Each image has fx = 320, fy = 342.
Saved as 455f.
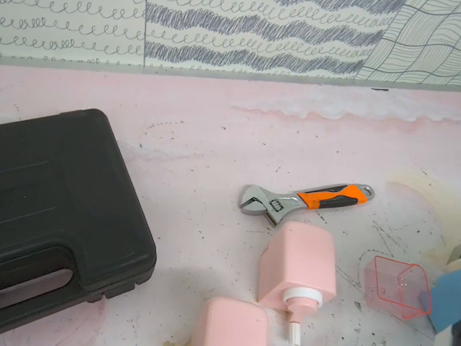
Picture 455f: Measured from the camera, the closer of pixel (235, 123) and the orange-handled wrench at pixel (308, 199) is the orange-handled wrench at pixel (308, 199).
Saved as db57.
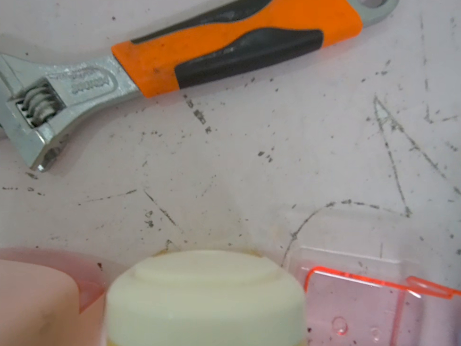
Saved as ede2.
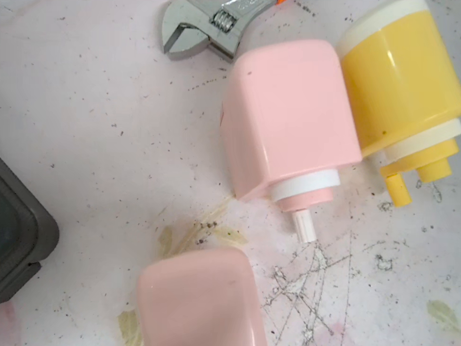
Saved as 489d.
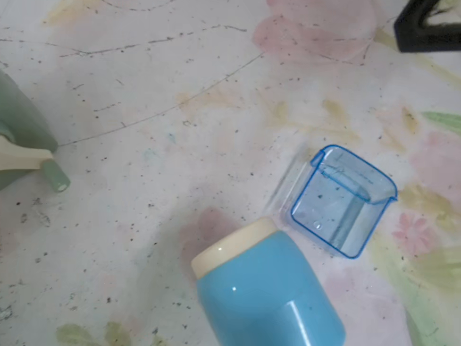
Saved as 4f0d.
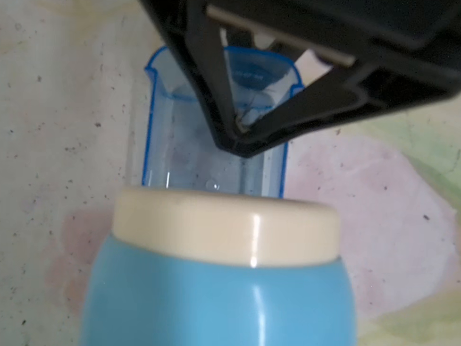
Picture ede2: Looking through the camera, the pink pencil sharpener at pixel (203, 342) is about 0.128 m away.
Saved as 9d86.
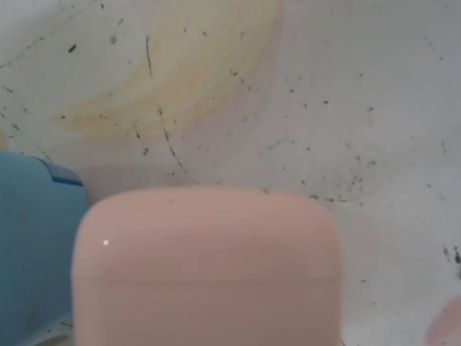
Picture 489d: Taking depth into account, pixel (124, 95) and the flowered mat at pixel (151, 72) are 0.028 m apart.
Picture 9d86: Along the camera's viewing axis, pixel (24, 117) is 0.149 m out.
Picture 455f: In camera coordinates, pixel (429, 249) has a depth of 0.448 m.
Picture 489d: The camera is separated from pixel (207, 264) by 0.146 m.
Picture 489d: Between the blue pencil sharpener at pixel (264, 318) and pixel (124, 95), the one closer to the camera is the blue pencil sharpener at pixel (264, 318).
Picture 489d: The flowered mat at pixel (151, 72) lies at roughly 0.258 m from the camera.
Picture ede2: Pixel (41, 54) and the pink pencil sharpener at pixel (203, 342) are 0.214 m apart.
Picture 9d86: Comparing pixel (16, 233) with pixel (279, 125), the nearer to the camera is pixel (16, 233).
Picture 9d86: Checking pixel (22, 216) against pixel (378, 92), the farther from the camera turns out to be pixel (378, 92).
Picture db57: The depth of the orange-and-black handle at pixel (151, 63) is 0.132 m.
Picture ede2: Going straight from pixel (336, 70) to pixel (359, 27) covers 0.026 m.
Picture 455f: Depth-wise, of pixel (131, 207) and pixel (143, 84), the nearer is pixel (131, 207).
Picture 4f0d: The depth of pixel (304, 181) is 0.142 m.
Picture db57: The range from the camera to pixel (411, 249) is 0.142 m.
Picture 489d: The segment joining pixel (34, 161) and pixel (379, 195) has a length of 0.241 m.
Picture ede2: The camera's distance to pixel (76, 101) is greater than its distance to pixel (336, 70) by 0.057 m.
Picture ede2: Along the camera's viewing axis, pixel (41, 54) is 0.225 m out.
